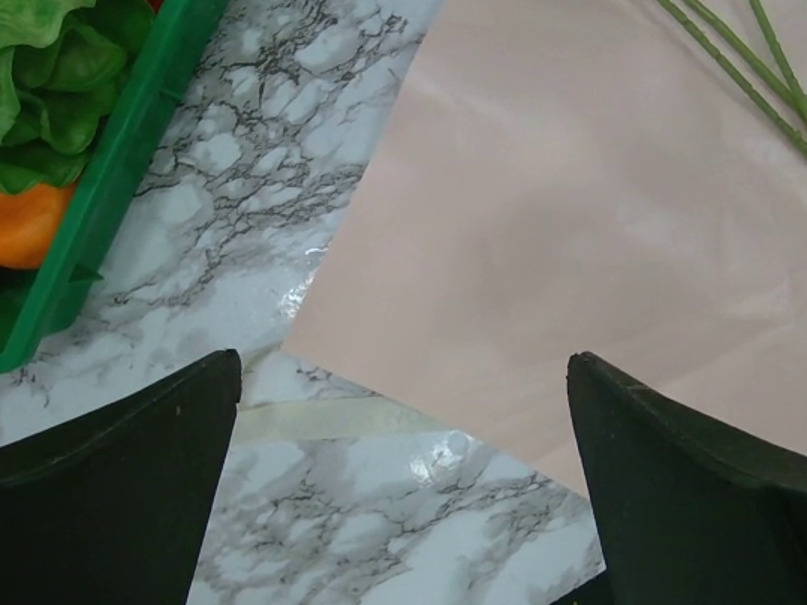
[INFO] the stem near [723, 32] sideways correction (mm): right: 175
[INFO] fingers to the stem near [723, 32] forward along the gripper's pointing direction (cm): 24.2
